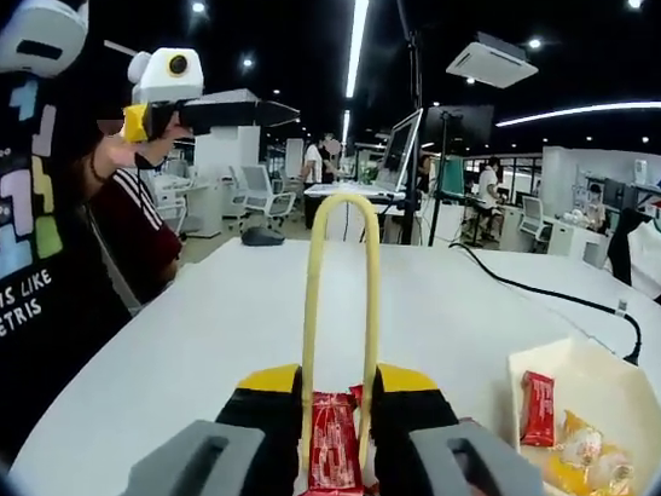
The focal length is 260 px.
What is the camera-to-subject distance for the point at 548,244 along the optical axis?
251.8 cm

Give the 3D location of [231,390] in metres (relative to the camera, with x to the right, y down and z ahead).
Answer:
(-0.079, 0.112, 0.167)

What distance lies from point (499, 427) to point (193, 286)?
1.314 ft

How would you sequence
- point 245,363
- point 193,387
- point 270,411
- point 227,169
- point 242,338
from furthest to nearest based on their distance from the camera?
point 227,169
point 242,338
point 245,363
point 193,387
point 270,411

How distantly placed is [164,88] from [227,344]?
264 mm

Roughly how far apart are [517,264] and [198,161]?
4642mm

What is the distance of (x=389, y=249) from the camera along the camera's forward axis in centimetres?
57.4

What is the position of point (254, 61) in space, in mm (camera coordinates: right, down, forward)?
(-1211, -2916, 3048)

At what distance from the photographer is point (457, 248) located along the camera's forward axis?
61.2cm

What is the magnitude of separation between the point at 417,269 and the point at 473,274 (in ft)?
0.39

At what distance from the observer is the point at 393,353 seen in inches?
8.85

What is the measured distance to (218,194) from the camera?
322.4cm

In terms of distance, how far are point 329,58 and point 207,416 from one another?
406.2 centimetres

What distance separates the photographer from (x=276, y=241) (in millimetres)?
549

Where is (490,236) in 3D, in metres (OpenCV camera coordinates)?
(3.003, -0.226, 4.115)

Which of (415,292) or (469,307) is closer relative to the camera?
(469,307)

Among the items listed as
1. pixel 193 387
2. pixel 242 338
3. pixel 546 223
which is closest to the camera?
pixel 193 387

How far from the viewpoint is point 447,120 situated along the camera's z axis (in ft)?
5.01

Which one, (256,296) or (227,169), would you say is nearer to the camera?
(256,296)

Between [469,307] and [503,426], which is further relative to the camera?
[469,307]

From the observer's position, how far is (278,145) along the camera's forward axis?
17.838 ft

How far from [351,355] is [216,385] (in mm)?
124

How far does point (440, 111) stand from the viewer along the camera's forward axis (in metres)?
1.57
